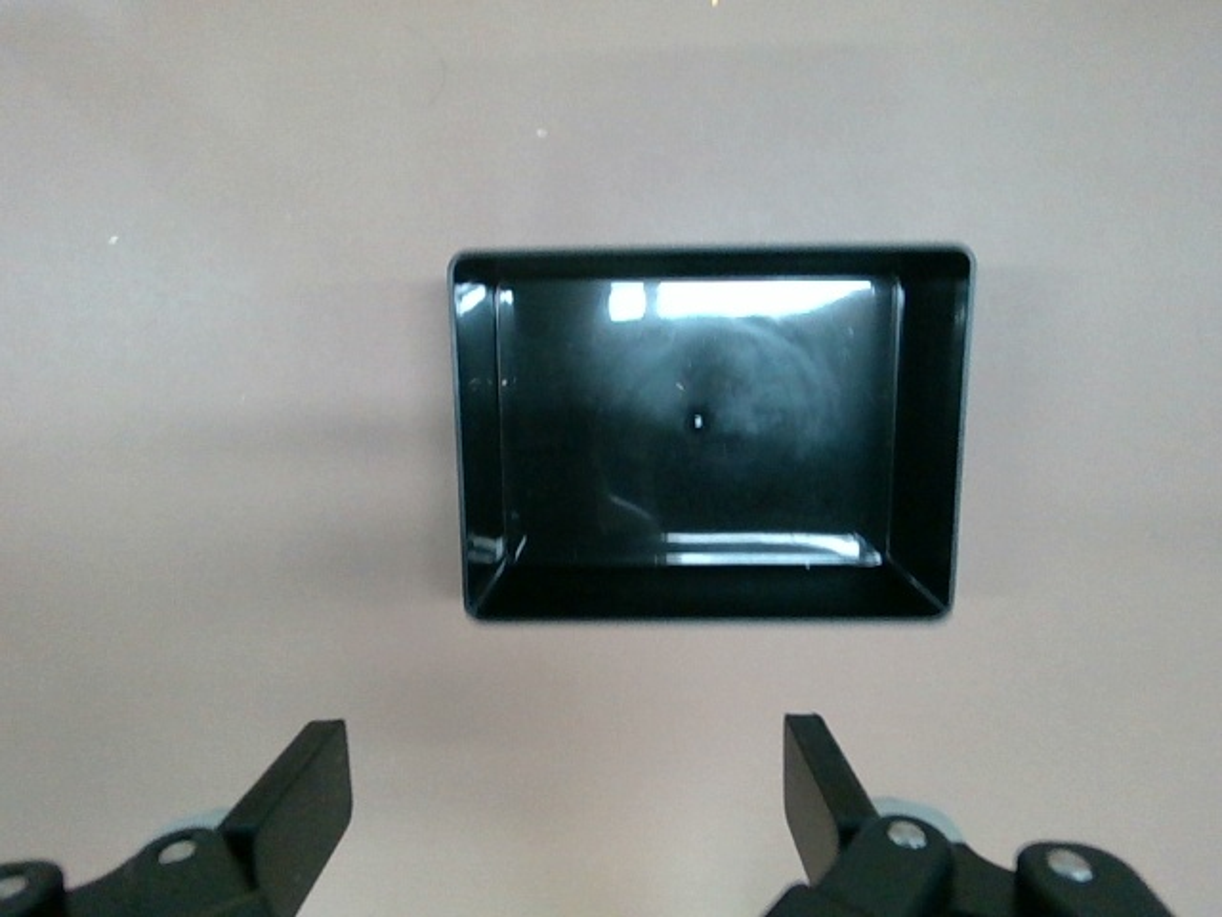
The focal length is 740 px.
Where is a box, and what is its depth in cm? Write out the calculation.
Position in the image: (932, 438)
Edges: (458, 435), (962, 432)
Span in the image = sqrt((962 - 458)**2 + (435 - 432)**2) = 504 px
Physical span ~ 33.1 cm
Distance = focal length * physical span / span in the image = 740 * 33.1 / 504 = 48.6 cm
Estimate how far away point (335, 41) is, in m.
0.53
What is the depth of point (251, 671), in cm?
61.5
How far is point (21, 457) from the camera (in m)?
0.59
